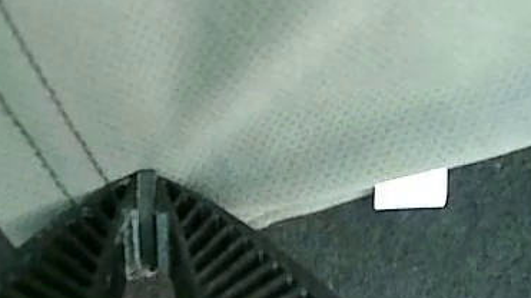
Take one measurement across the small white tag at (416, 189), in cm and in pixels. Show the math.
Actual span ≈ 1.8 cm
Edges: (374, 191), (447, 188)
Span in the image = sqrt((447 - 374)^2 + (191 - 188)^2) = 73 px
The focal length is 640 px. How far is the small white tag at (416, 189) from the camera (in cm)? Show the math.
Distance from the camera = focal length * actual span / span in the image = 640 * 1.8 / 73 = 15.8 cm
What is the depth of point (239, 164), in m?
0.155
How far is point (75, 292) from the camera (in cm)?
11.1
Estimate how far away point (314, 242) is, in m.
0.166
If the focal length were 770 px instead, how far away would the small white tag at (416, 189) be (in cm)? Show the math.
Distance from the camera = focal length * actual span / span in the image = 770 * 1.8 / 73 = 19.0 cm
